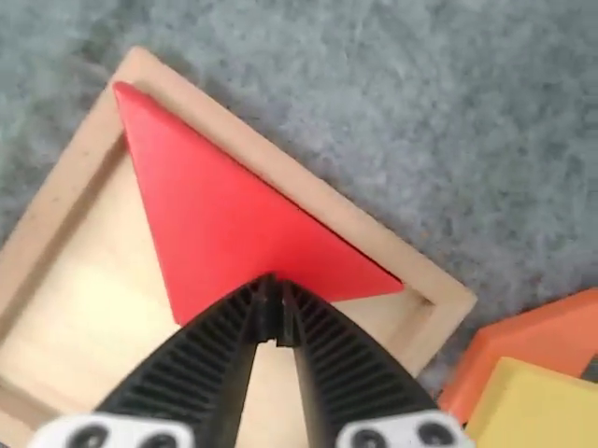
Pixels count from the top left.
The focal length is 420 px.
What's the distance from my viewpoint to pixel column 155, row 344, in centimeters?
That's 13.8 cm.
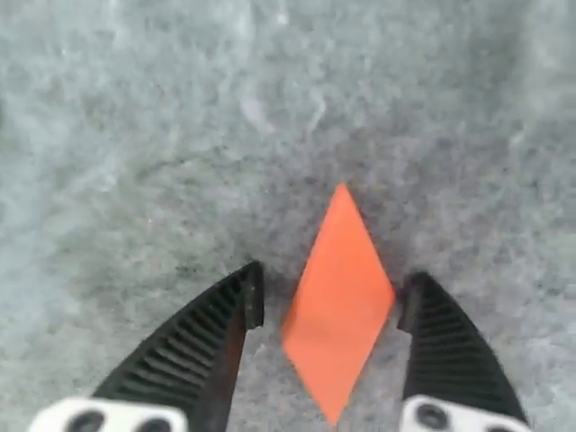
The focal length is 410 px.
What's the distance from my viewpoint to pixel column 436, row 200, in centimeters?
That's 11.4 cm.
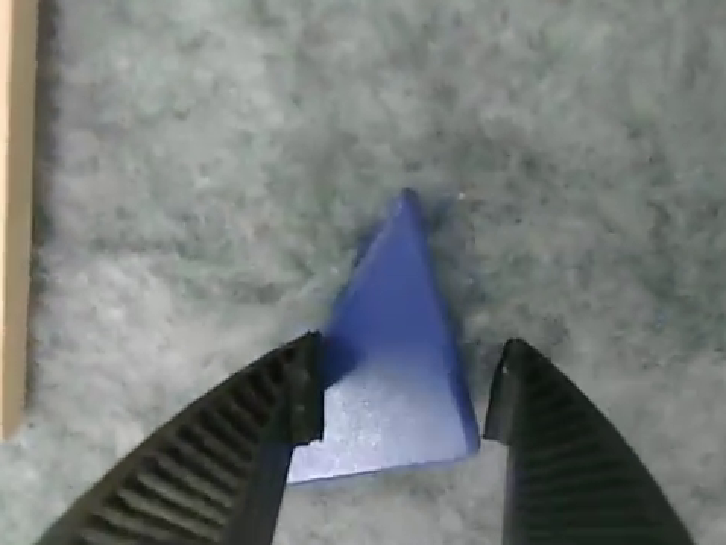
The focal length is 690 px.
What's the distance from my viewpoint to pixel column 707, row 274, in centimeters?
That's 12.4 cm.
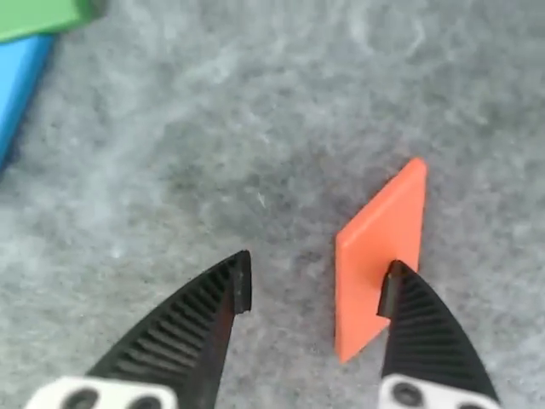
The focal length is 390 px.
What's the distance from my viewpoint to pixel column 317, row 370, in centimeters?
That's 14.6 cm.
